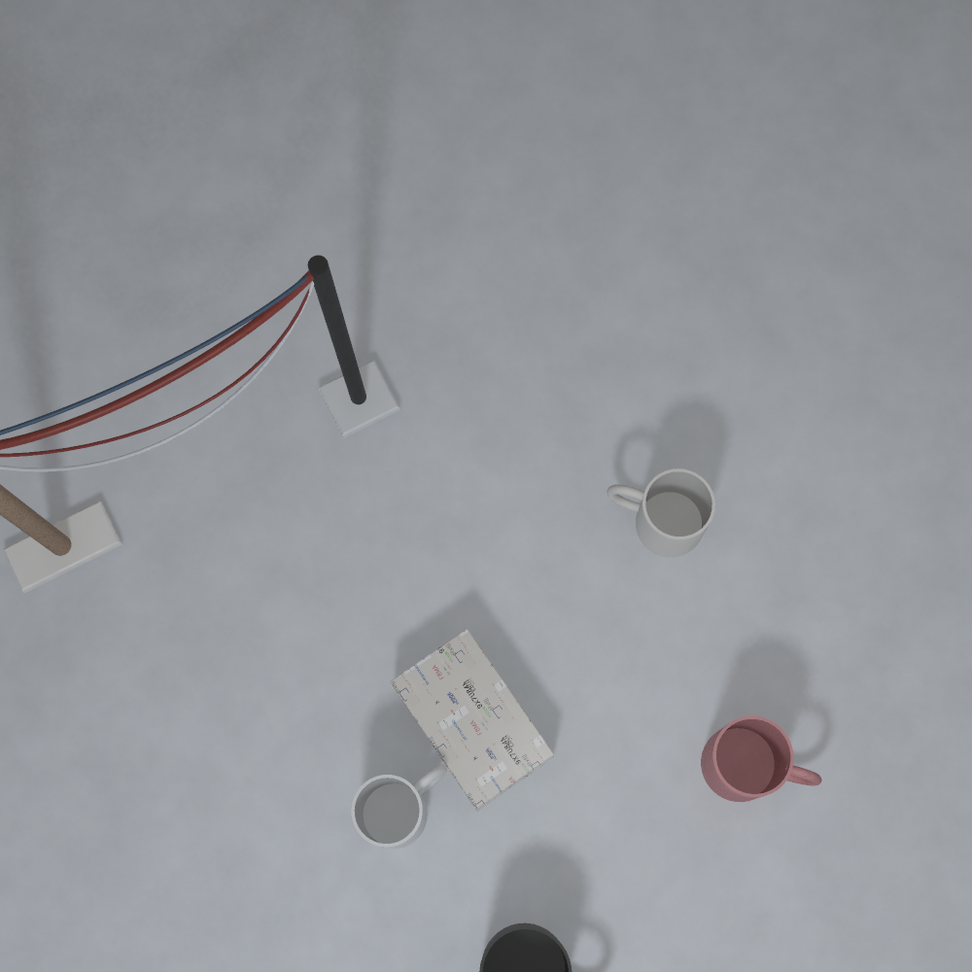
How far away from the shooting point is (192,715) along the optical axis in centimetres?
176.4

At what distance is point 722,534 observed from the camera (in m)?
1.800

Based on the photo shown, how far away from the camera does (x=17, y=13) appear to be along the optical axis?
194.4 cm

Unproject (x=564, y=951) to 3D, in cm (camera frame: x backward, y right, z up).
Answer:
(-160.1, 7.3, -43.4)

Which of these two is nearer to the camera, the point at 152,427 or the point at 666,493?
the point at 152,427

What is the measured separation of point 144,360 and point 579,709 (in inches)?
23.51

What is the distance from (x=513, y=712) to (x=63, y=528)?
1.676 feet

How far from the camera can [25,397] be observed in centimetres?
184.3

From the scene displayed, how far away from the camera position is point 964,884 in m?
1.718

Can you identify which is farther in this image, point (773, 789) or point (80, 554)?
point (80, 554)

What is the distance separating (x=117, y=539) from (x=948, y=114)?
101.9cm

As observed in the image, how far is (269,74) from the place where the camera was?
75.74 inches

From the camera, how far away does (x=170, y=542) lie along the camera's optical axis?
180.5cm

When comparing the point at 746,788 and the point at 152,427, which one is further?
the point at 746,788

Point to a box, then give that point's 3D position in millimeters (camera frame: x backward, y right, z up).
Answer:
(472, 719), at (-1703, -13, -232)

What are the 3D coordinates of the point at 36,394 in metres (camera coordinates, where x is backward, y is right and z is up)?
(-1.843, -0.483, 0.099)

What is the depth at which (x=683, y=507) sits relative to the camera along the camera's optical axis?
1.803 m

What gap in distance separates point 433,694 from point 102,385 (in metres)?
0.498
